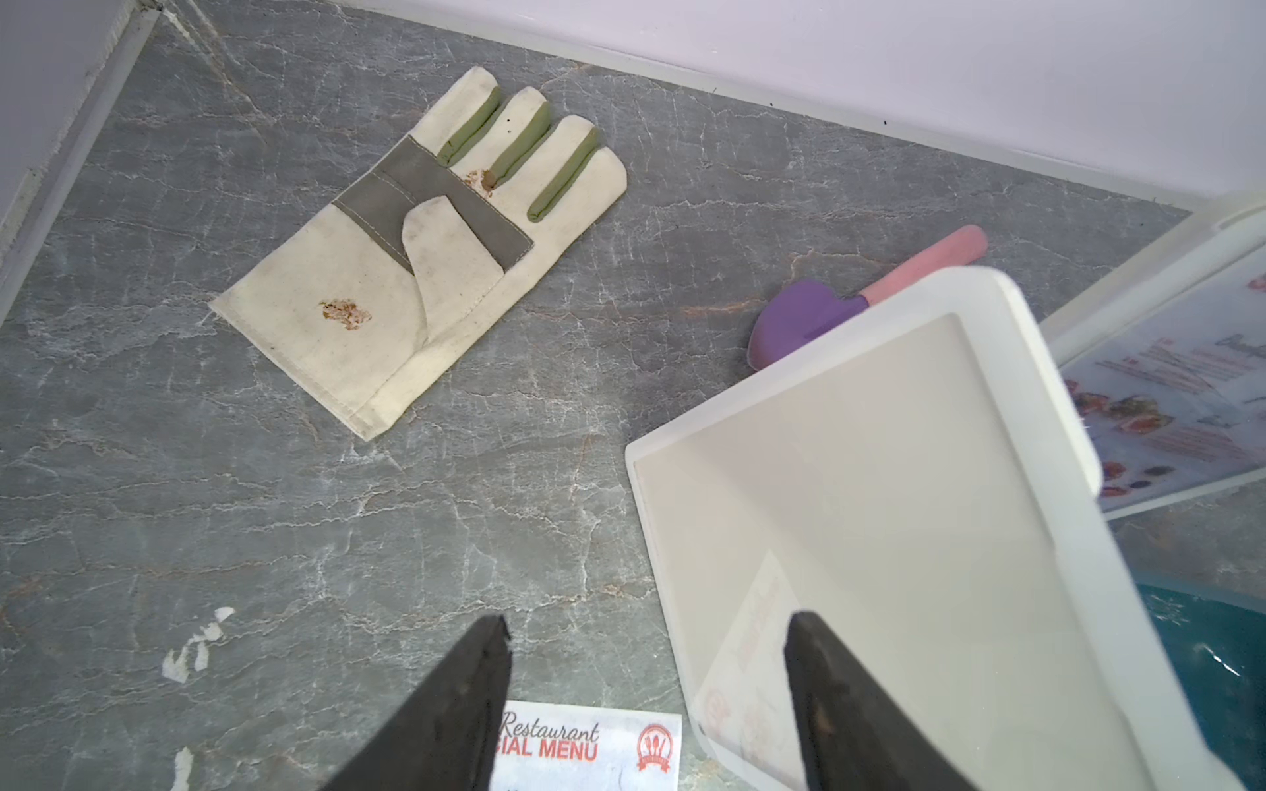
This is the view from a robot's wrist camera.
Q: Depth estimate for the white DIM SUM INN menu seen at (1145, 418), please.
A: 8.2 inches
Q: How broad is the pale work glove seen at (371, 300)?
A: 5.3 inches
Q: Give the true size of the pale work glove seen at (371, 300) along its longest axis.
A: 9.6 inches
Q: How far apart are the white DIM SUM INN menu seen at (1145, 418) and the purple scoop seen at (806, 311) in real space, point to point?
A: 7.1 inches
